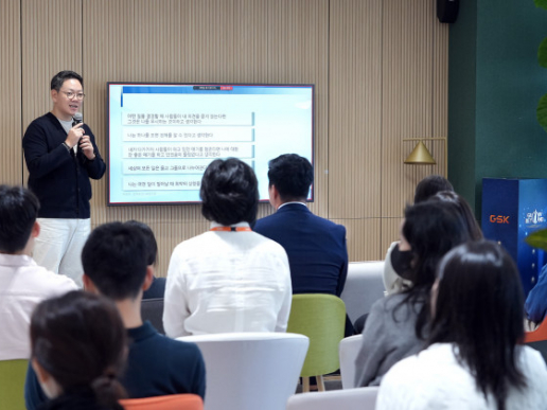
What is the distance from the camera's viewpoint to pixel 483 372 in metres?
1.54

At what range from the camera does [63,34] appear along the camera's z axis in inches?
234

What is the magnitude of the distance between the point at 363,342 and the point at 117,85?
4326 millimetres

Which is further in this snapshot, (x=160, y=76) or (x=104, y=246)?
(x=160, y=76)

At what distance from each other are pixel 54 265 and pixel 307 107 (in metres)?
2.58

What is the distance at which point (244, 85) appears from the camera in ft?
20.5

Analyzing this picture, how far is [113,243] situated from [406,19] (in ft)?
17.4

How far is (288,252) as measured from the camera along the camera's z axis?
3.38m

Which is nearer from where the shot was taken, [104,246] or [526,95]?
[104,246]

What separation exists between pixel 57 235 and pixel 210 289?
8.88ft

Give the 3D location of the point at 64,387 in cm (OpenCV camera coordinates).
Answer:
(-38, 33, 135)

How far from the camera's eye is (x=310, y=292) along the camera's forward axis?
3430mm

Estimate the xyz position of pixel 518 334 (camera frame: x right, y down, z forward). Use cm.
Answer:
(53, 28, 160)

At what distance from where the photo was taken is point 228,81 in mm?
6312

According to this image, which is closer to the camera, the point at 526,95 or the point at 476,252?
the point at 476,252

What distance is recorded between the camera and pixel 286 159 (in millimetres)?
3679

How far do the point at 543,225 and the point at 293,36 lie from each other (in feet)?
8.74

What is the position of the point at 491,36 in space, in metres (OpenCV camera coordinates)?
(1.89, -1.46, 6.38)

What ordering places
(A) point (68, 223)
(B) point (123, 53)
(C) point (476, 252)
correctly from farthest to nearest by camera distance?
(B) point (123, 53) > (A) point (68, 223) > (C) point (476, 252)

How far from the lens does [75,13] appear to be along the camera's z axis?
19.6ft

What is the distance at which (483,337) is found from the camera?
61.7 inches

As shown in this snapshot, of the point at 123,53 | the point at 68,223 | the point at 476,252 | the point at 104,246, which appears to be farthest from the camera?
the point at 123,53

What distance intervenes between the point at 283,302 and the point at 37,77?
390cm
